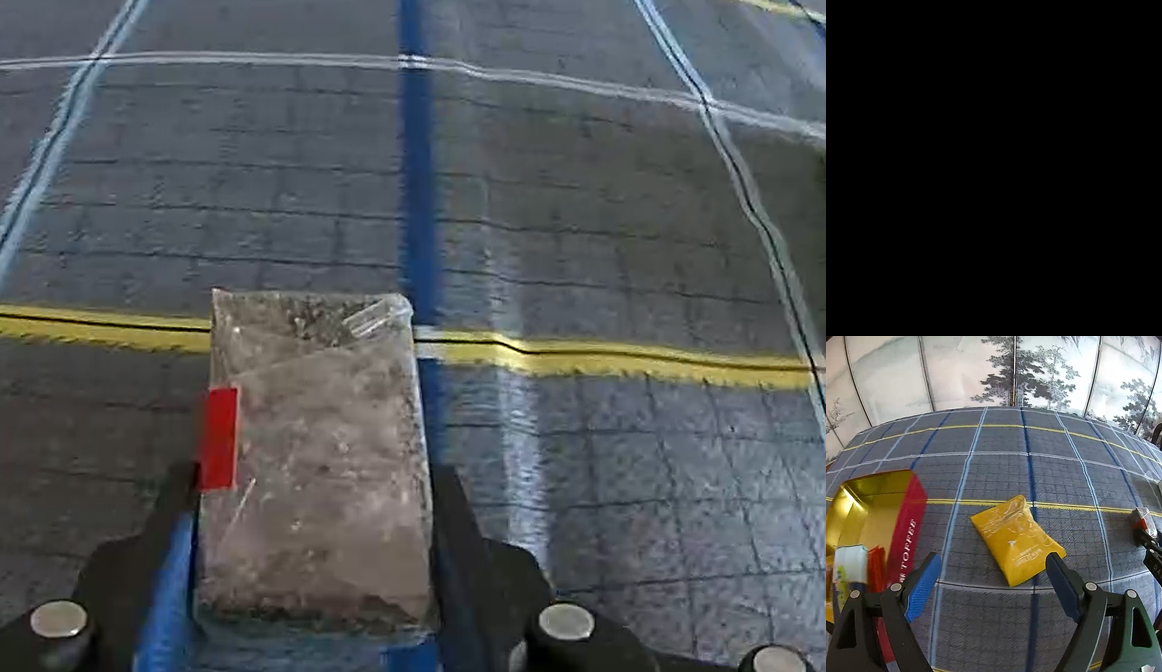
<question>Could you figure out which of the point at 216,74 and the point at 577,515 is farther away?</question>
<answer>The point at 216,74.</answer>
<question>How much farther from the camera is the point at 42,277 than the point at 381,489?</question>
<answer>About 2.0 inches.</answer>
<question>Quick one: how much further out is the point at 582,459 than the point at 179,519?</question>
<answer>About 1.9 inches.</answer>
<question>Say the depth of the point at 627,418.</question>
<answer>About 5.9 inches.</answer>
